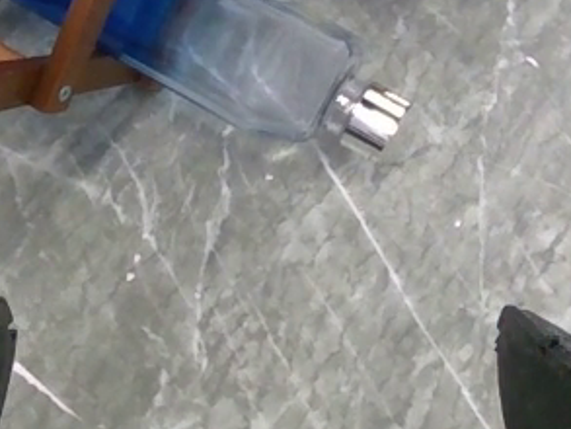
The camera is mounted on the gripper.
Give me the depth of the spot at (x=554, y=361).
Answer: 5 in
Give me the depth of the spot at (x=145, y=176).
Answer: 18 in
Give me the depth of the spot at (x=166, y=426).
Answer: 16 in
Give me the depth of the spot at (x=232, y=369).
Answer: 16 in
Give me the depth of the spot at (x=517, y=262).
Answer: 18 in
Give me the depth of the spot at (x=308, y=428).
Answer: 16 in
